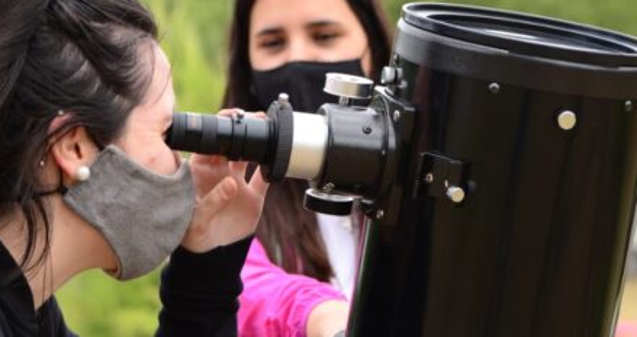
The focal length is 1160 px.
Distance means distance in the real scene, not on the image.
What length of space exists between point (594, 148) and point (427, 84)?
7.4 inches

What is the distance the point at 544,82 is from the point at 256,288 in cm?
77

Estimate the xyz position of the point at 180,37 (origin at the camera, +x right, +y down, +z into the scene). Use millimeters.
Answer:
(-634, -605, 5306)

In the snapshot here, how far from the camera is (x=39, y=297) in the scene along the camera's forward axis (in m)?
1.41

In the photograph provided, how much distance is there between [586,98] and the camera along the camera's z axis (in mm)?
1227

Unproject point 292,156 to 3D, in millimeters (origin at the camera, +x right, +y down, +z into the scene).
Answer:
(-31, -14, 1359)

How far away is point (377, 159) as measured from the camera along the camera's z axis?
4.32 ft

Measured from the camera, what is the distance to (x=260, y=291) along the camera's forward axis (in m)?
1.83

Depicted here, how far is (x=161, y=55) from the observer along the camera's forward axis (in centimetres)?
150

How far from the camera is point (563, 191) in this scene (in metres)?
1.23

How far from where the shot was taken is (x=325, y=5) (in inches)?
83.9

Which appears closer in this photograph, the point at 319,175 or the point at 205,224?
the point at 319,175

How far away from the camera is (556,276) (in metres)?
1.26

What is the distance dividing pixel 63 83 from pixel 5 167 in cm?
12

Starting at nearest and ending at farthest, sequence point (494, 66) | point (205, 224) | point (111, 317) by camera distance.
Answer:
point (494, 66), point (205, 224), point (111, 317)

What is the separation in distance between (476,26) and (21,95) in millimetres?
535

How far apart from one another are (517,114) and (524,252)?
147mm

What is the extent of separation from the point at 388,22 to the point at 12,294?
112 centimetres

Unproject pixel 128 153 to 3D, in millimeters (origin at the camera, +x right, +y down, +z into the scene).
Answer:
(-233, -19, 1413)

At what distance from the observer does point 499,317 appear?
126cm

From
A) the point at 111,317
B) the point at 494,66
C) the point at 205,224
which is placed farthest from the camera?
the point at 111,317

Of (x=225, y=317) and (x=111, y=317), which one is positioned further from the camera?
(x=111, y=317)

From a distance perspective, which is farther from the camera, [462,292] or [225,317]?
[225,317]
